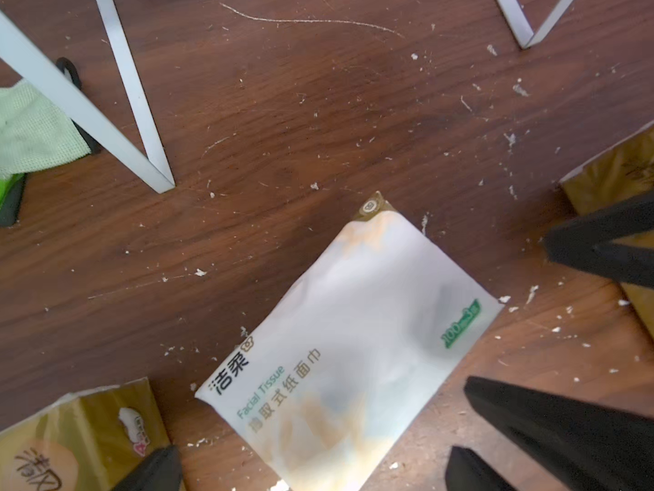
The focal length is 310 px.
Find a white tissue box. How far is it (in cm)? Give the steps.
Pixel: (345, 358)
Edge pixels: (262, 459), (445, 254)
Apparent size = √((445 − 262)² + (459 − 254)²) = 275 px
True size ≈ 12.5 cm
Depth = focal length × true size ÷ apparent size = 310 × 12.5 ÷ 275 = 14.1 cm
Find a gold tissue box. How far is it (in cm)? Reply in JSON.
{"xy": [23, 461], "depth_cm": 12.0}
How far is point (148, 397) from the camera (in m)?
0.185
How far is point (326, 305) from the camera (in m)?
0.146
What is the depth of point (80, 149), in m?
0.206
